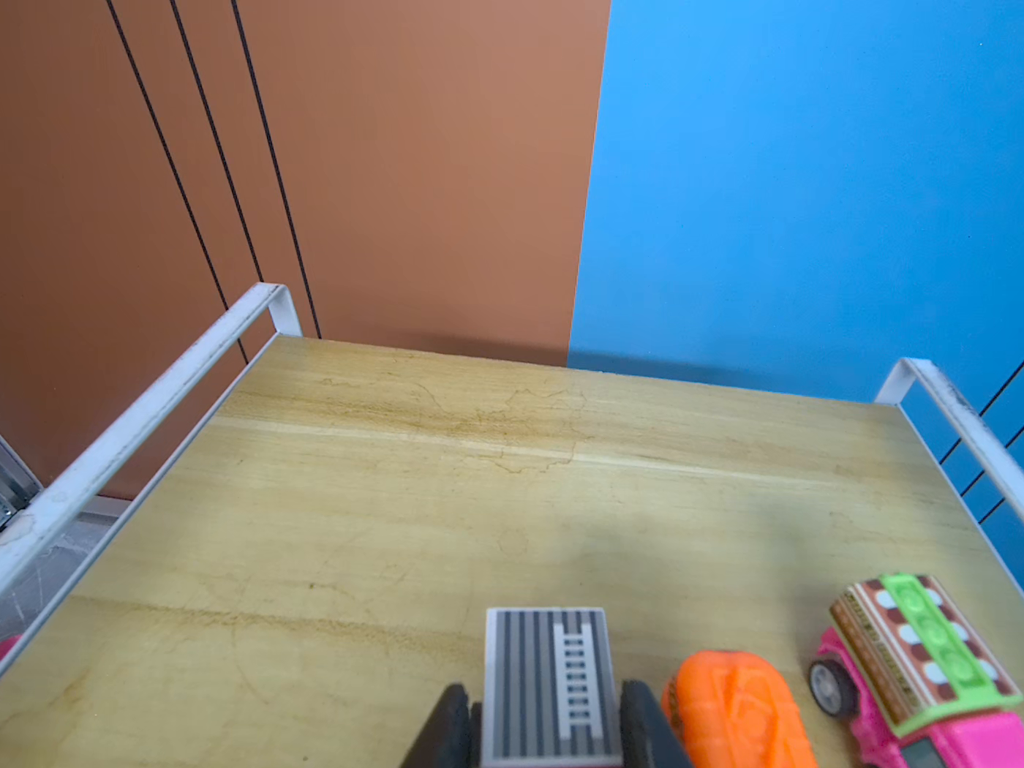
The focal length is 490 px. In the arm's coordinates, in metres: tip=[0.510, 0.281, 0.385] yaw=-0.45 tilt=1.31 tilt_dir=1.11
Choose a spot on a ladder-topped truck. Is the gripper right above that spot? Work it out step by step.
Ladder-topped truck: pixel (548, 652)
Spot straight below the gripper: (549, 709)
Gap right in the image: about 0.000 m
Gap up in the image: about 0.009 m
Image right, in the arm's axes = (cos(yaw), sin(yaw)) = (cos(-0.45), sin(-0.45)) = (0.900, -0.435)
Image up, in the arm's axes = (-sin(yaw), cos(yaw)) = (0.435, 0.900)
Move = gap right * image right + gap up * image up = 0.000 * (0.900, -0.435) + 0.009 * (0.435, 0.900) = (0.004, 0.008) m
New position = tip + move = (0.510, 0.281) + (0.004, 0.008) = (0.514, 0.289) m
Length of the move = sqrt(0.004^2 + 0.008^2) = 0.009 m
Lined up (within 0.02 m)? 0.009 < 0.02, so yes
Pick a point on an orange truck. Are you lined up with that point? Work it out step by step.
Orange truck: pixel (744, 746)
Spot straight below the gripper: (549, 709)
Gap right in the image: about 0.036 m
Gap up in the image: about -0.006 m
Image right, in the arm's axes = (cos(yaw), sin(yaw)) = (cos(-0.45), sin(-0.45)) = (0.900, -0.435)
Image up, in the arm's axes = (-sin(yaw), cos(yaw)) = (0.435, 0.900)
Move = gap right * image right + gap up * image up = 0.036 * (0.900, -0.435) + (-0.006) * (0.435, 0.900) = (0.030, -0.021) m
New position = tip + move = (0.510, 0.281) + (0.030, -0.021) = (0.540, 0.260) m
Length of the move = sqrt(0.030^2 + (-0.021)^2) = 0.037 m
Lined up (within 0.02 m)? 0.037 >= 0.02, so no
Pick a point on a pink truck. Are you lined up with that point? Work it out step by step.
Pink truck: pixel (931, 714)
Spot straight below the gripper: (549, 709)
Gap right in the image: about 0.081 m
Gap up in the image: about 0.004 m
Image right, in the arm's axes = (cos(yaw), sin(yaw)) = (cos(-0.45), sin(-0.45)) = (0.900, -0.435)
Image up, in the arm's axes = (-sin(yaw), cos(yaw)) = (0.435, 0.900)
Move = gap right * image right + gap up * image up = 0.081 * (0.900, -0.435) + 0.004 * (0.435, 0.900) = (0.075, -0.032) m
New position = tip + move = (0.510, 0.281) + (0.075, -0.032) = (0.585, 0.249) m
Length of the move = sqrt(0.075^2 + (-0.032)^2) = 0.082 m
Lined up (within 0.02 m)? 0.082 >= 0.02, so no
